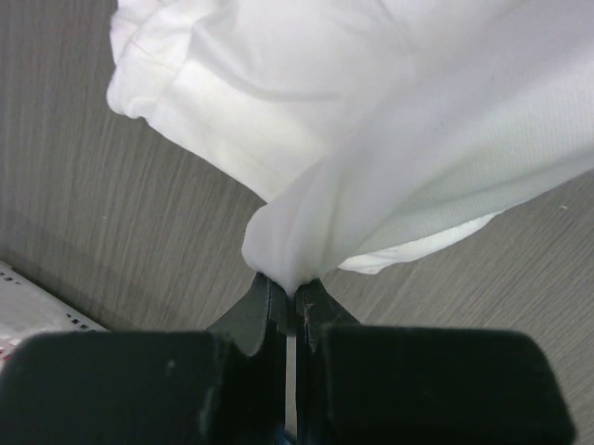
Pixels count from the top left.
The range from the camera to pixel column 7, row 222 is 36.8 cm.
The distance from the camera to the fabric near column 286, row 286 is 11.1 cm.
The 3D distance between pixel column 58, row 289 and the fabric near column 286, row 286 comes to 37.5 cm.
Pixel column 577, row 245 lies at roughly 23.1 cm from the camera.
